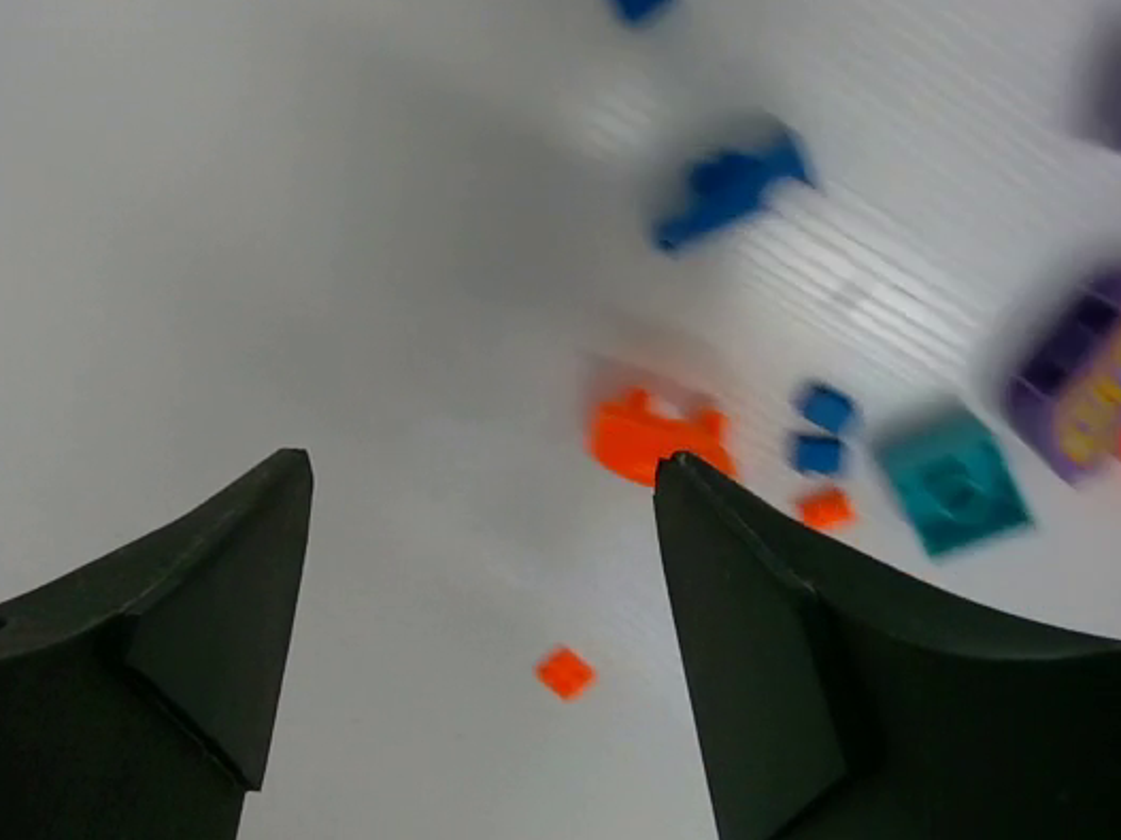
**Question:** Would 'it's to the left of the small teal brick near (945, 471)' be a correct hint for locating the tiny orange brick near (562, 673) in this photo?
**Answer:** yes

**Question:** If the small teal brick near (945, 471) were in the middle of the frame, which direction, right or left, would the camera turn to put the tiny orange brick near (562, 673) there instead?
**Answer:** left

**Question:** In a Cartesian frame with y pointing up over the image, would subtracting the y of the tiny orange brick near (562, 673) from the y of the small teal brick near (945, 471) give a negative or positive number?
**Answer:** positive

